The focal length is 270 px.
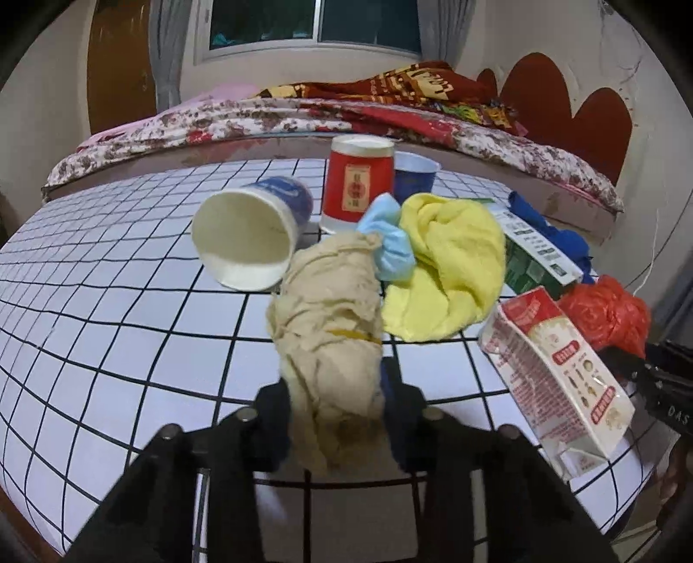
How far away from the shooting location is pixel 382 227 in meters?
0.172

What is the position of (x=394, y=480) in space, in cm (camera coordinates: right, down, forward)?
(2.3, 7.7, 9.0)

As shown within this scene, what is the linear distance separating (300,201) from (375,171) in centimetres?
6.9

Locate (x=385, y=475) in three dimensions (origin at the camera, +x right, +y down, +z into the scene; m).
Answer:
(0.020, 0.076, 0.092)

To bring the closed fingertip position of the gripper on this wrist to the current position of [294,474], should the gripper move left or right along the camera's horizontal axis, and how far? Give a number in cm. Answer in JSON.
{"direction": "left", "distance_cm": 1.8}

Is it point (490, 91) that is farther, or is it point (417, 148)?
point (490, 91)

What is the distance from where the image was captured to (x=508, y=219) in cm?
19.3

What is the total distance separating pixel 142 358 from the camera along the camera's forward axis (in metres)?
0.121

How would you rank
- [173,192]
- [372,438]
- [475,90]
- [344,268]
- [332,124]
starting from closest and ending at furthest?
[372,438]
[344,268]
[173,192]
[332,124]
[475,90]

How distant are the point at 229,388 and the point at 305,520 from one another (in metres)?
0.073

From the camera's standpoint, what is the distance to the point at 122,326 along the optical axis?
135 mm

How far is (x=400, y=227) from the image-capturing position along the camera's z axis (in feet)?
0.593

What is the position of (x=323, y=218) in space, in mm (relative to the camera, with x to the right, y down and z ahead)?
(-14, -67, 226)

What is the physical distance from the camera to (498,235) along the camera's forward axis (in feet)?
0.494

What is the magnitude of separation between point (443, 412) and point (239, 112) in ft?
1.811

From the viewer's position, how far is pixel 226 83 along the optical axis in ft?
4.165

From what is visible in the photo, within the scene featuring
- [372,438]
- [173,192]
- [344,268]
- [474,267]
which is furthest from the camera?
[173,192]

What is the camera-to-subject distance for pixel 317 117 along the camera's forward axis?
413mm

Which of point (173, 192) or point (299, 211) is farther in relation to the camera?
point (173, 192)

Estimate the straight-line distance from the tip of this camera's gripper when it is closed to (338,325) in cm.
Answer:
3.1

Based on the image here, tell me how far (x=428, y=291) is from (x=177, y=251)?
0.673 ft

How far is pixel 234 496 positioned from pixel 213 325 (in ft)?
0.382

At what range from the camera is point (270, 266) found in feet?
0.533

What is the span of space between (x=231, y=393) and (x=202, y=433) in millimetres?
47

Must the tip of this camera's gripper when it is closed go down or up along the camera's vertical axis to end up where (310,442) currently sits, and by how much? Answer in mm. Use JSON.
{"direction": "down", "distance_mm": 21}

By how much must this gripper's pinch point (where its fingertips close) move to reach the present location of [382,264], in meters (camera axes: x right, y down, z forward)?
(0.028, -0.054, 0.033)

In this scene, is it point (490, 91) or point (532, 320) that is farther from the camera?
point (490, 91)
